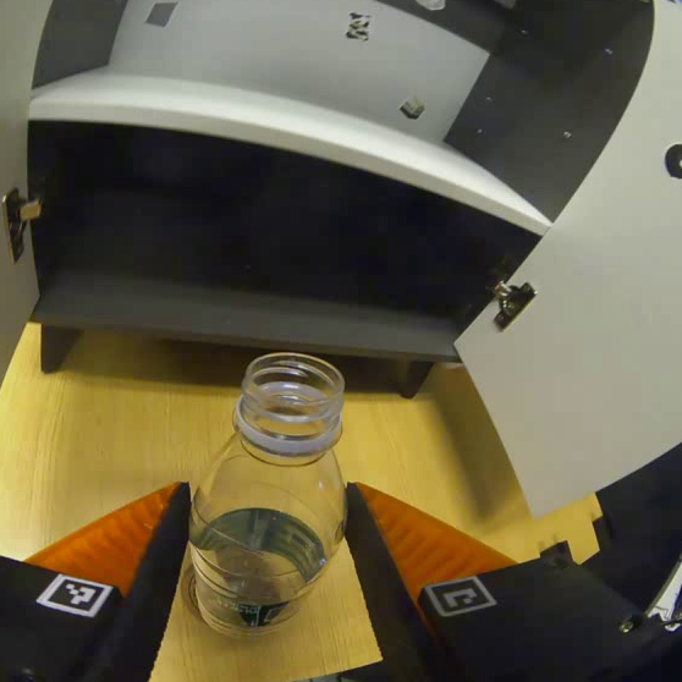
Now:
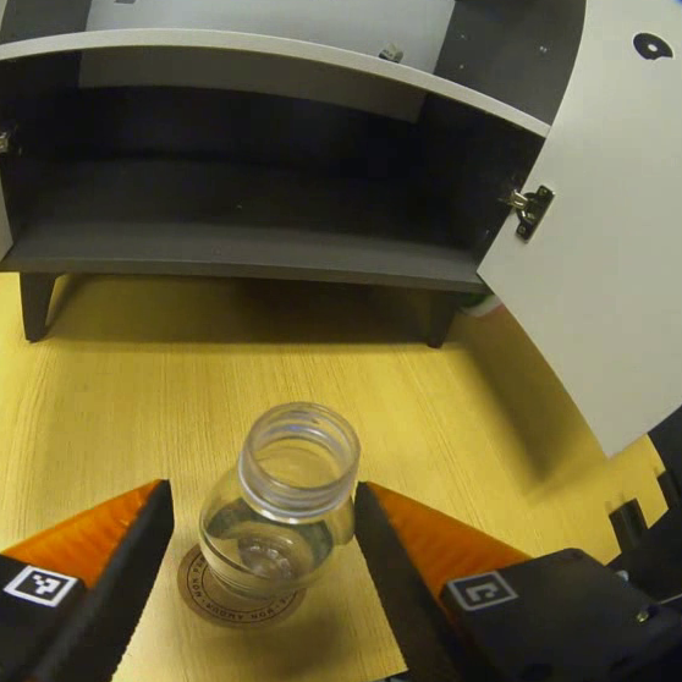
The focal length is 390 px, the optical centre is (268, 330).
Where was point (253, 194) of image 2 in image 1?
[262, 253]
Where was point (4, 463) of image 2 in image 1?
[27, 488]
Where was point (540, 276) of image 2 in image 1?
[511, 361]
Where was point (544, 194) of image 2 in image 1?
[527, 291]
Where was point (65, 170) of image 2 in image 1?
[83, 204]
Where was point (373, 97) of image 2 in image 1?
hidden
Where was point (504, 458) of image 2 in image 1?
[452, 501]
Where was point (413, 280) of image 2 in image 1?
[395, 353]
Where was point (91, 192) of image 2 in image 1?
[110, 238]
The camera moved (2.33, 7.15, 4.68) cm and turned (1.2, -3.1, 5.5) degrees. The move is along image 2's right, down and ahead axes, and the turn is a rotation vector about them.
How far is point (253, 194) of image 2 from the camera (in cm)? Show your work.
Match in image 1: (262, 253)
Lens distortion: too large to triangulate
Depth ≈ 38.8 cm
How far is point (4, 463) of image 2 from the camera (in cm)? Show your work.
Match in image 1: (27, 488)
Lens distortion: too large to triangulate
Depth ≈ 25.4 cm
